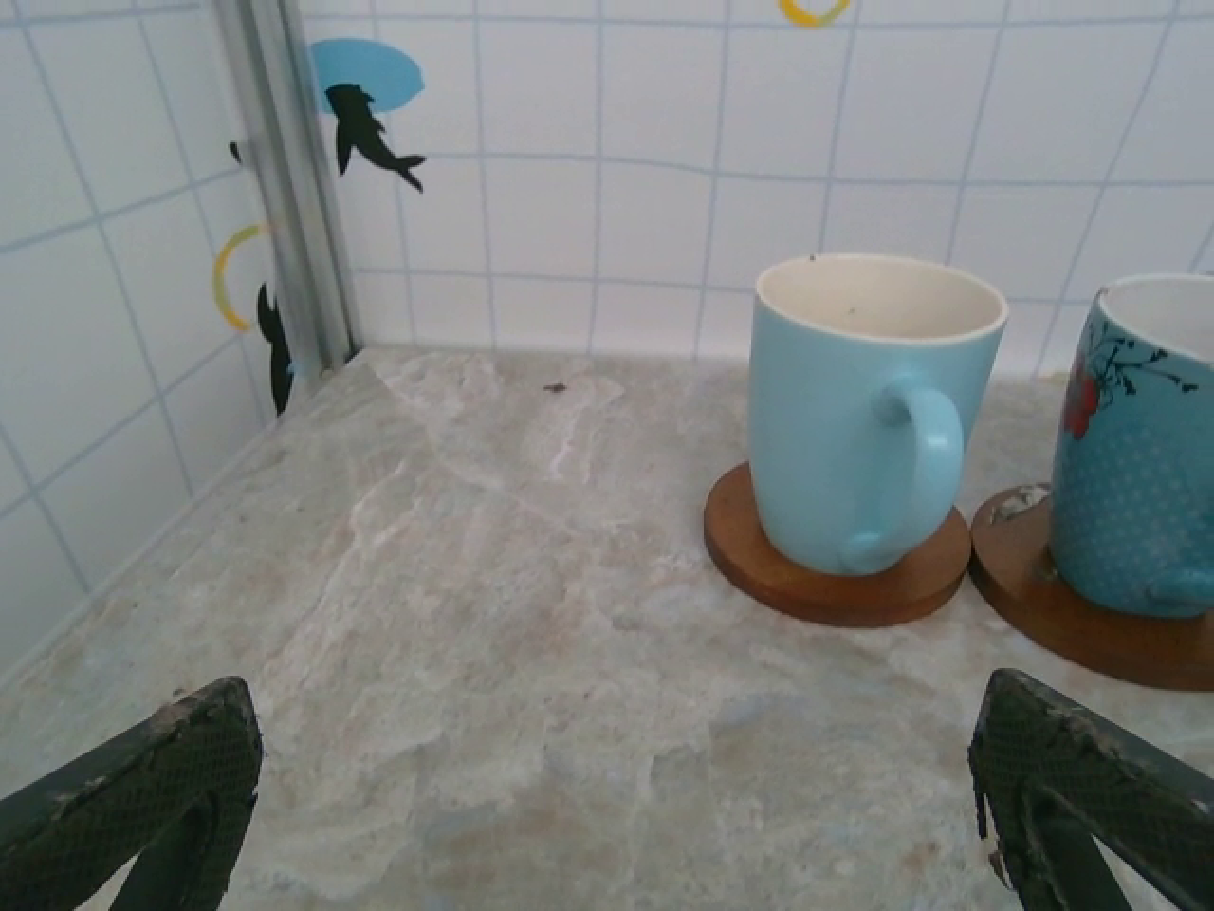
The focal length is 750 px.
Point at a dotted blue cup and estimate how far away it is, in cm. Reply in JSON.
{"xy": [1148, 456], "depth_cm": 22.8}
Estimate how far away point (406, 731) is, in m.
0.24
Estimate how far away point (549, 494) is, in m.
0.36
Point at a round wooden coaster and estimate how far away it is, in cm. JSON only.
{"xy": [831, 598], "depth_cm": 27.9}
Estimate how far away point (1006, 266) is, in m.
0.46
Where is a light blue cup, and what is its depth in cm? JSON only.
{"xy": [873, 409], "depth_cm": 22.9}
